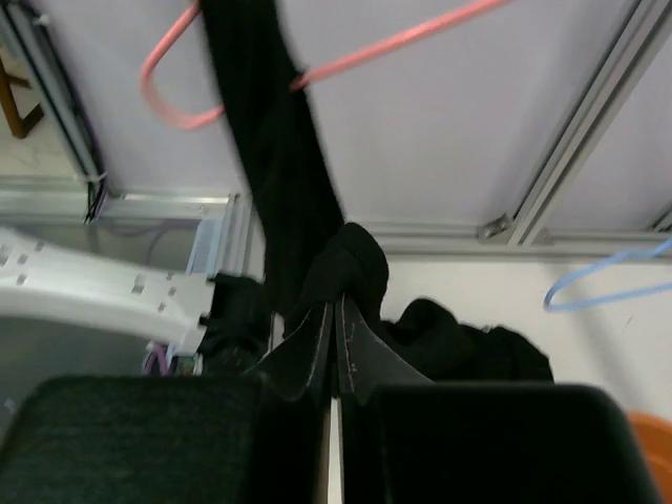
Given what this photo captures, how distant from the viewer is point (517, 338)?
537 mm

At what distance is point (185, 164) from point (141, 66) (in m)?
0.159

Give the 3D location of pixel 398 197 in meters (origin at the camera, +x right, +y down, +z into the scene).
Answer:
(0.108, -0.105, 0.724)

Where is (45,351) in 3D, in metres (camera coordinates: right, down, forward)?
(-0.357, 0.115, 0.497)

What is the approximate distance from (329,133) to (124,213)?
352mm

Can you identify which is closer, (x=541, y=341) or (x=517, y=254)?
(x=541, y=341)

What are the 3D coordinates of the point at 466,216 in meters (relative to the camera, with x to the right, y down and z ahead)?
(0.242, -0.076, 0.765)

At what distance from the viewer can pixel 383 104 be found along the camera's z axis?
584 millimetres

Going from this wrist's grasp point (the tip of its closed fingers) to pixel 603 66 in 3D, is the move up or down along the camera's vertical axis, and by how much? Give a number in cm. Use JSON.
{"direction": "up", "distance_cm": 21.9}

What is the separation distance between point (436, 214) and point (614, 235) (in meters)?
0.295

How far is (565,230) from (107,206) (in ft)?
2.463

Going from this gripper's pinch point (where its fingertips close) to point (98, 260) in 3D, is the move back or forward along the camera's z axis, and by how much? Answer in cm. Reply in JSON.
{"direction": "forward", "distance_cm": 21.3}

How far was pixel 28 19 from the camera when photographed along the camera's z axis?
0.464 m

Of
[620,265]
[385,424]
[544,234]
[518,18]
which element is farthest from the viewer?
[620,265]

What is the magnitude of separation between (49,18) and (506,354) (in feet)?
2.259

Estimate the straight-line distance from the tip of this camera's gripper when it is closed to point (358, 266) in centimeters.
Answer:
2.1

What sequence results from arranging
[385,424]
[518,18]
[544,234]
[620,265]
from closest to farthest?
[385,424] → [518,18] → [544,234] → [620,265]

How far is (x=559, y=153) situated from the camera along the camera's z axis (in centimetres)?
50.3

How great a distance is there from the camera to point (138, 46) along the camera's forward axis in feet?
1.675

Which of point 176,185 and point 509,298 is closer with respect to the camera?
point 509,298

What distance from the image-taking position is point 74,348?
503 mm

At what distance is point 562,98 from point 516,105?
65 millimetres

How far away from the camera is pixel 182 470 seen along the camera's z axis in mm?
30

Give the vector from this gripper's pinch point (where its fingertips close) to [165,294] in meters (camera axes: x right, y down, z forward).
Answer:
(-0.156, 0.016, 0.225)

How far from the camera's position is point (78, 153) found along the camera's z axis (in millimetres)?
597

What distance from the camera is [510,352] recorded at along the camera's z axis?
0.519m

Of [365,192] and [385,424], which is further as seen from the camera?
[365,192]
